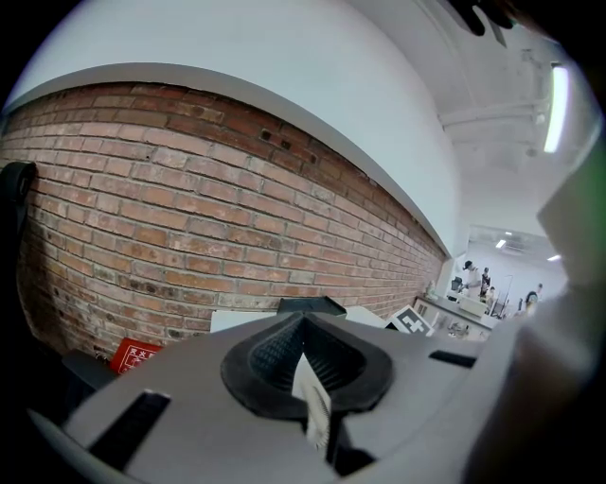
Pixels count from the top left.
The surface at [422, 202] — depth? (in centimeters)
Approximately 74.0 centimeters
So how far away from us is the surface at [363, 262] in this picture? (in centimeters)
Approximately 75.1 centimeters
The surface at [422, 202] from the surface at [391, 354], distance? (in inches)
Approximately 41.0 inches
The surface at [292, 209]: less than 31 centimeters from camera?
No
